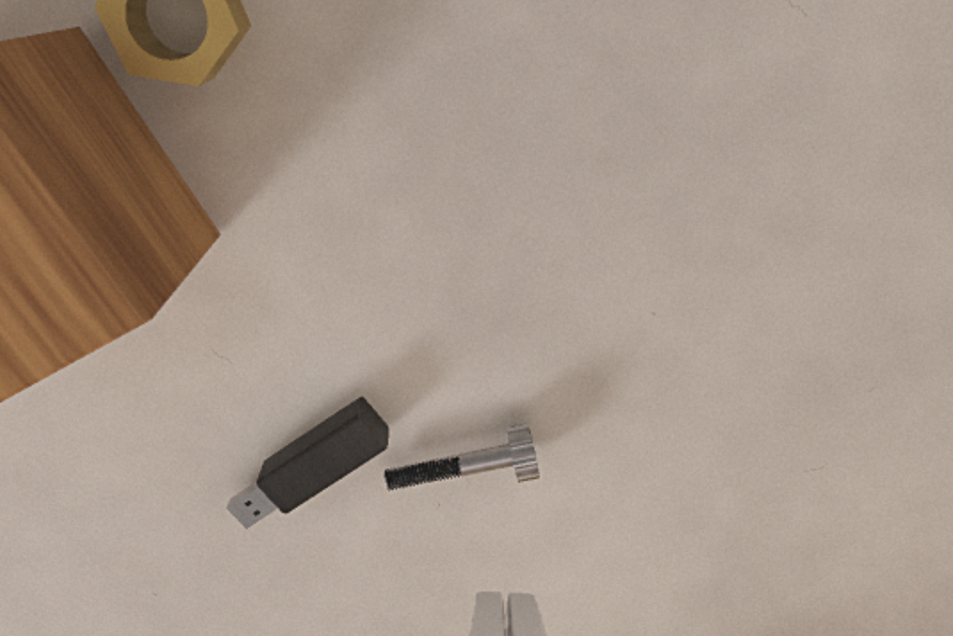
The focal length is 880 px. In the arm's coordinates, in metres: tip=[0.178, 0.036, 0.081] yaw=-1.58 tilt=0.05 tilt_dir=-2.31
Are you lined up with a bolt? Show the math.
Bolt: at (472, 462)
Where the gripper would land: (488, 427)
Offset right in the image ≈ -0.004 m
Offset up in the image ≈ -0.005 m
Image right, in the arm's axes = (cos(yaw), sin(yaw)) = (cos(-1.58), sin(-1.58)) = (-0.009, -1.000)
Image up, in the arm's axes = (-sin(yaw), cos(yaw)) = (1.000, -0.009)
Move = offset right × image right + offset up × image up = -0.004 × (-0.009, -1.000) + (-0.005) × (1.000, -0.009) = (-0.005, 0.004) m
Goal = tip + move = (0.178, 0.036) + (-0.005, 0.004) = (0.173, 0.040) m
Length of the move = √((-0.005)² + 0.004²) = 0.006 m
Lined up (within 0.02 m)? 0.006 < 0.02, so yes
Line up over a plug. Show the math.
Plug: at (312, 462)
Where the gripper would land: (488, 427)
Offset right in the image ≈ -0.044 m
Offset up in the image ≈ -0.004 m
Image right, in the arm's axes = (cos(yaw), sin(yaw)) = (cos(-1.58), sin(-1.58)) = (-0.009, -1.000)
Image up, in the arm's axes = (-sin(yaw), cos(yaw)) = (1.000, -0.009)
Move = offset right × image right + offset up × image up = -0.044 × (-0.009, -1.000) + (-0.004) × (1.000, -0.009) = (-0.004, 0.044) m
Goal = tip + move = (0.178, 0.036) + (-0.004, 0.044) = (0.174, 0.080) m
Length of the move = √((-0.004)² + 0.044²) = 0.044 m
Lined up before the move (within 0.02 m)? 0.044 ≥ 0.02, so no
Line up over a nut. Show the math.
Nut: at (138, 32)
Where the gripper would land: (488, 427)
Offset right in the image ≈ -0.080 m
Offset up in the image ≈ 0.098 m
Image right, in the arm's axes = (cos(yaw), sin(yaw)) = (cos(-1.58), sin(-1.58)) = (-0.009, -1.000)
Image up, in the arm's axes = (-sin(yaw), cos(yaw)) = (1.000, -0.009)
Move = offset right × image right + offset up × image up = -0.080 × (-0.009, -1.000) + 0.098 × (1.000, -0.009) = (0.099, 0.079) m
Goal = tip + move = (0.178, 0.036) + (0.099, 0.079) = (0.277, 0.115) m
Length of the move = √(0.099² + 0.079²) = 0.127 m
Lined up before the move (within 0.02 m)? 0.127 ≥ 0.02, so no
